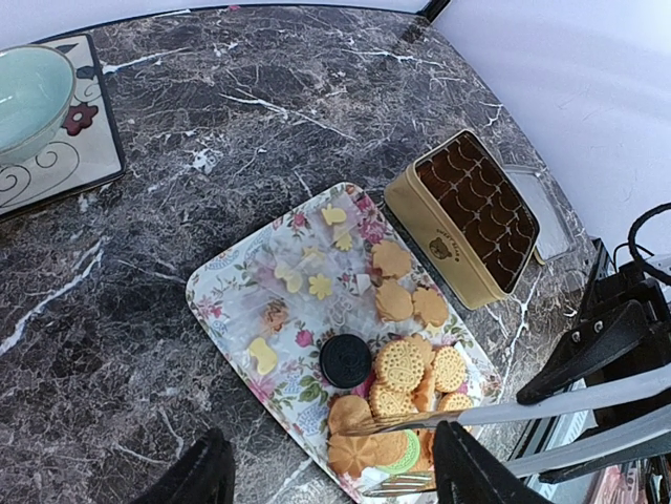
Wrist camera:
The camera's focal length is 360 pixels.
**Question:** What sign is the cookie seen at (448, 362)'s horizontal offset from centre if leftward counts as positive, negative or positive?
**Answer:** Negative

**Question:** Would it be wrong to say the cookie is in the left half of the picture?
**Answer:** Yes

